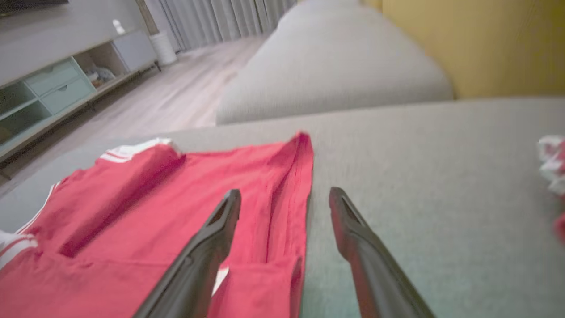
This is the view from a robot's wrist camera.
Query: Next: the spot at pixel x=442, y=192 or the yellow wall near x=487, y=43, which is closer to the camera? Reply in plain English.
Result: When the spot at pixel x=442, y=192 and the yellow wall near x=487, y=43 are compared by distance to the camera, the closer is the spot at pixel x=442, y=192.
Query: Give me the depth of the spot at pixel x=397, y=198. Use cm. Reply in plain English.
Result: The spot at pixel x=397, y=198 has a depth from the camera of 19 cm.
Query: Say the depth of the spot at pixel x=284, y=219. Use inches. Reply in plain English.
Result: The camera sees the spot at pixel x=284, y=219 at a depth of 7 in.
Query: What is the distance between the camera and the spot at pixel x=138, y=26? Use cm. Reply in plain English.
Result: The camera sees the spot at pixel x=138, y=26 at a depth of 283 cm.
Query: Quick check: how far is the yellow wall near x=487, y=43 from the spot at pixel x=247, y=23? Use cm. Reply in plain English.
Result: The actual distance between the yellow wall near x=487, y=43 and the spot at pixel x=247, y=23 is close to 350 cm.
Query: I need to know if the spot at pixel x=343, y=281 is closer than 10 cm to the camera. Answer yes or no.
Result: No.
